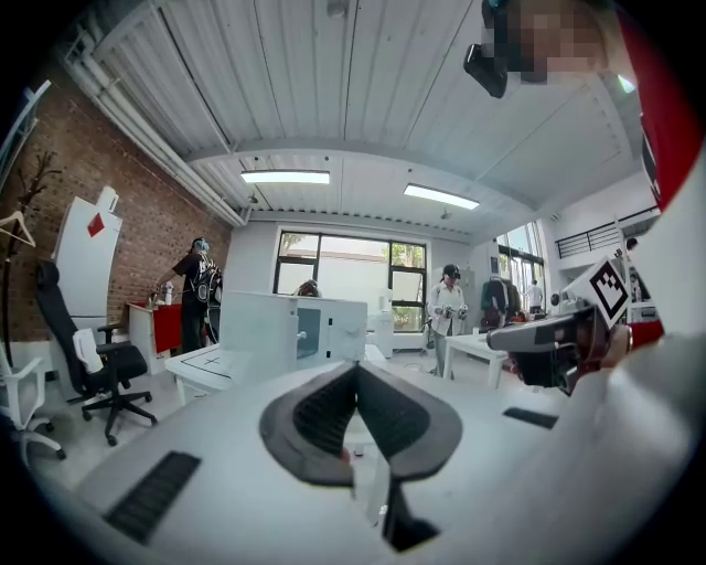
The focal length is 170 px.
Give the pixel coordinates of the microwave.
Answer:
(300, 328)

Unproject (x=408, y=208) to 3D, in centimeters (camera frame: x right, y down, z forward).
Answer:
(103.5, -142.0, 296.4)

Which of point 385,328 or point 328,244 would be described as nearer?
point 385,328

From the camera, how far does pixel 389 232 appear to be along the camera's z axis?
3626 millimetres

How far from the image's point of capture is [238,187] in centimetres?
235.6

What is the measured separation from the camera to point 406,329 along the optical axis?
358.7 centimetres

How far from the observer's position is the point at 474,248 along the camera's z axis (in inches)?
153.26

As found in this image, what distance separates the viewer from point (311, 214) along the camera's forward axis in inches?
130.77

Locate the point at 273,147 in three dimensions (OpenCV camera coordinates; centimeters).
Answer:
(-94.5, -155.9, 150.1)

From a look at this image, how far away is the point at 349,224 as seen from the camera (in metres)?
3.40

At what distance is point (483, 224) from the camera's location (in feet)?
10.16

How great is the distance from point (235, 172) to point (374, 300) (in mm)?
3542

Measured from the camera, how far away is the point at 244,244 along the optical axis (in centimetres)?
315.1

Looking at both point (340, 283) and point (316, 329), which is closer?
point (316, 329)

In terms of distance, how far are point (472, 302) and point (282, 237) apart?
4.49 metres

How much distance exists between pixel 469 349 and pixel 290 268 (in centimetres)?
338.8

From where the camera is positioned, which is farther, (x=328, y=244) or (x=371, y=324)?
(x=328, y=244)

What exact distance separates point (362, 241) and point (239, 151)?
285.3 cm
